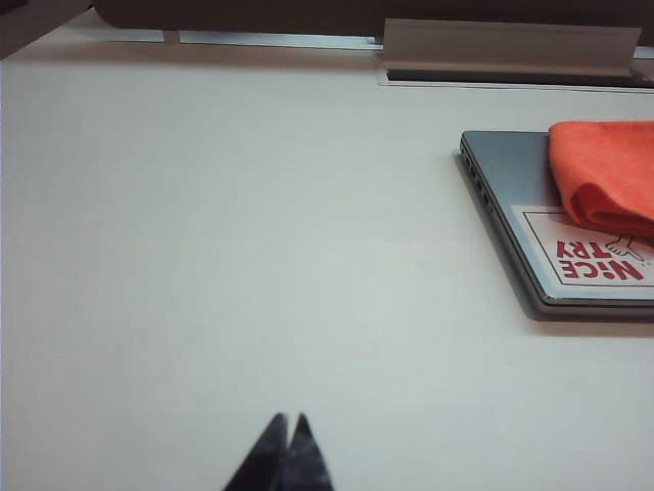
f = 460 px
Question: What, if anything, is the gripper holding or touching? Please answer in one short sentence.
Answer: The gripper does not appear to be holding or touching anything.

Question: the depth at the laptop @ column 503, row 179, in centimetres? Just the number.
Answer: 37.4

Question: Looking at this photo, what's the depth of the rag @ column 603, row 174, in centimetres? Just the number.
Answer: 33.9

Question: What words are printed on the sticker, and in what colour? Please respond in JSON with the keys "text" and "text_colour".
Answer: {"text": "NICE TRY", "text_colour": "red"}

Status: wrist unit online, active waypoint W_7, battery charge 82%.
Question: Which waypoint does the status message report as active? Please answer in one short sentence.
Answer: The active waypoint is W_7.

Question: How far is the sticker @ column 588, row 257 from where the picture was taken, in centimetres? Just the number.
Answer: 29.9

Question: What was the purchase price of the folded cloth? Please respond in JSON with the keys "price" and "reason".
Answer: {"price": null, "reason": "The price cannot be determined from the photo."}

